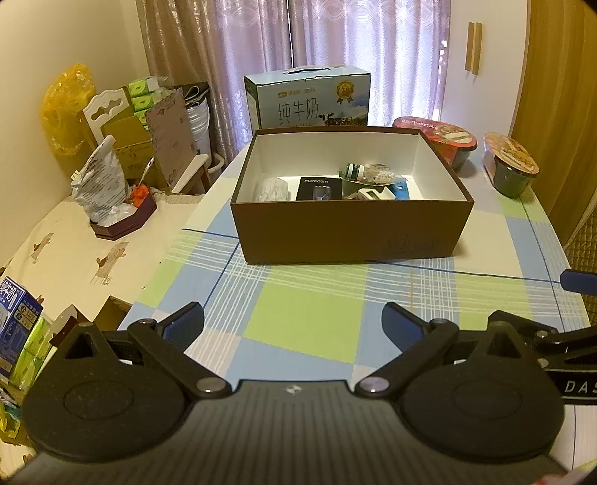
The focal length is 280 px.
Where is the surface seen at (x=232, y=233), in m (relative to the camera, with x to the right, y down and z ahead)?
(-0.107, -0.007, 0.486)

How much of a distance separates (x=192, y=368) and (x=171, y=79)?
6.660 feet

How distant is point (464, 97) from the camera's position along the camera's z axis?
915 mm

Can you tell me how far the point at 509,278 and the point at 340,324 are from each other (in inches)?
12.11

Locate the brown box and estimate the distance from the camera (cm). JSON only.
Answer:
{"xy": [351, 233], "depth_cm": 37.7}

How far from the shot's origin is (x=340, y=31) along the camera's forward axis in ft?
3.76

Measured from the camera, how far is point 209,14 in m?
1.14

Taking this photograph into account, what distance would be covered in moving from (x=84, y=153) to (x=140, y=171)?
432mm

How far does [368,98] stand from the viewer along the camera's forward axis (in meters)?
0.59

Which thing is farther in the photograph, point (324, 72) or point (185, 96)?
point (185, 96)

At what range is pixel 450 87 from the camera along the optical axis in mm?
1070

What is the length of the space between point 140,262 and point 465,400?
942 millimetres

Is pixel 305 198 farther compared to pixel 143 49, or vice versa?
pixel 143 49

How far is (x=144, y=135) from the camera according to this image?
98.1cm

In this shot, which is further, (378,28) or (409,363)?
(378,28)

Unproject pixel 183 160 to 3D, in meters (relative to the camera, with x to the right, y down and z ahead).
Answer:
(-0.555, -0.388, 1.301)

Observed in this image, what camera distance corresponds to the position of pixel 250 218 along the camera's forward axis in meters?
0.36

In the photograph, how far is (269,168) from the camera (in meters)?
0.58
